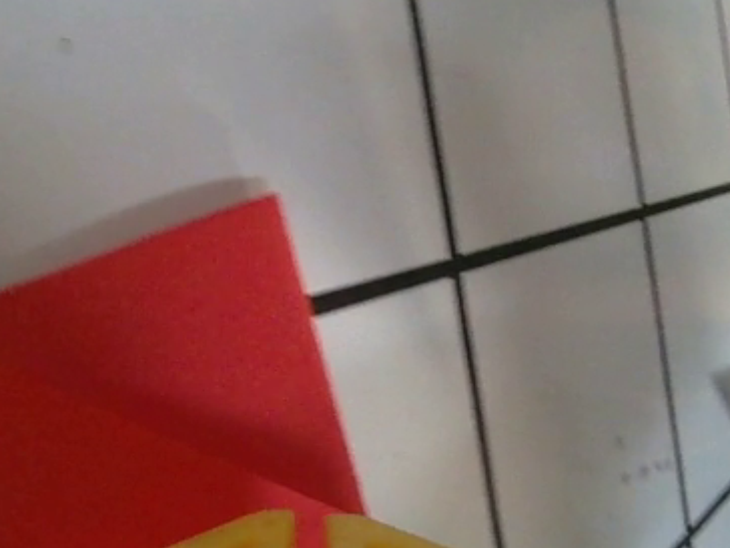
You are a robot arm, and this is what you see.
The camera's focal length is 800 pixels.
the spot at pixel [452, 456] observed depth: 16 centimeters.
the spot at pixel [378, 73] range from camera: 15 centimeters.
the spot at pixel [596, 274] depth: 22 centimeters.
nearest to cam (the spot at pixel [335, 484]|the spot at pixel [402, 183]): The spot at pixel [335, 484].
